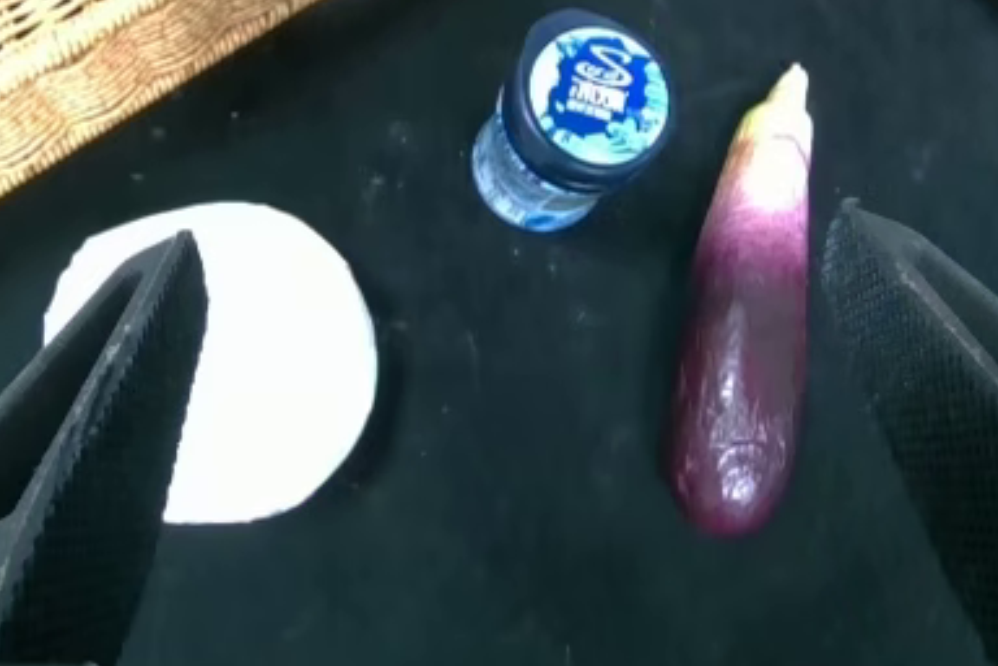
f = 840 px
In the camera view, does sliding the eggplant away from the blue-lidded jar mean moving it right or left?
Answer: right
When shrinking the frame from the right edge only, which survives the crop longest, the eggplant or the blue-lidded jar?
Answer: the blue-lidded jar
